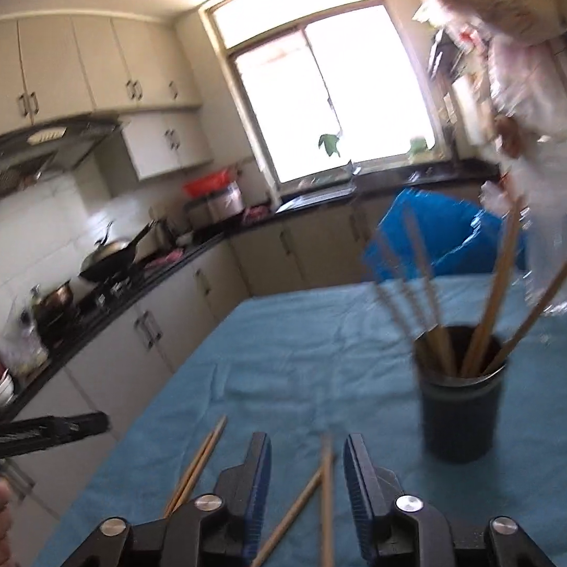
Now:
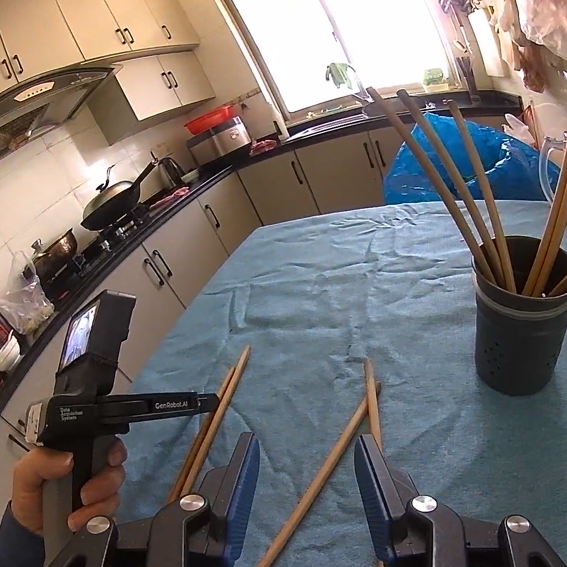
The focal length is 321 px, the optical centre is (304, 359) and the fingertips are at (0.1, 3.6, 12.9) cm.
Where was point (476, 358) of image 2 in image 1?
[423, 432]
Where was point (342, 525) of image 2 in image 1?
out of view
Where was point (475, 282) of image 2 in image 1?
[417, 367]
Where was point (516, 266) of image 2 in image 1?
[455, 350]
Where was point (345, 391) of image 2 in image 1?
[304, 460]
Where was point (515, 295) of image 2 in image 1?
[450, 378]
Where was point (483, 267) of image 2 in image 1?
[421, 355]
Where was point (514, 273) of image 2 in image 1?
[452, 358]
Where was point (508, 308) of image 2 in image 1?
[445, 389]
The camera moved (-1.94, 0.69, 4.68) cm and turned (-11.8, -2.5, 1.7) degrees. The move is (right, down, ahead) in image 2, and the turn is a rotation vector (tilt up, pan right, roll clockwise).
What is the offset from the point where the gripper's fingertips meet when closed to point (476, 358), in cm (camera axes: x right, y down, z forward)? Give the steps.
Same point in image 1: (423, 432)
Lens distortion: too large to triangulate
Estimated depth ≈ 24.2 cm
Right of the camera ≈ 14.5 cm
Down from the camera ≈ 0.0 cm
Offset = (right, down, depth) - fingertips = (14.5, 0.0, 24.2) - (0.1, 3.6, 12.9) = (14.4, -3.6, 11.3) cm
If I closed now, would that point be between the fingertips? no
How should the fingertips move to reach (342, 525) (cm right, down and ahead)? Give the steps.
Same point in image 1: out of view, so can't triangulate
Estimated depth ≈ 20.1 cm
Right of the camera ≈ 2.6 cm
Down from the camera ≈ 11.6 cm
Offset = (right, down, depth) - fingertips = (2.6, 11.6, 20.1) - (0.1, 3.6, 12.9) = (2.5, 8.0, 7.2) cm
If I closed now, would that point be between the fingertips? no
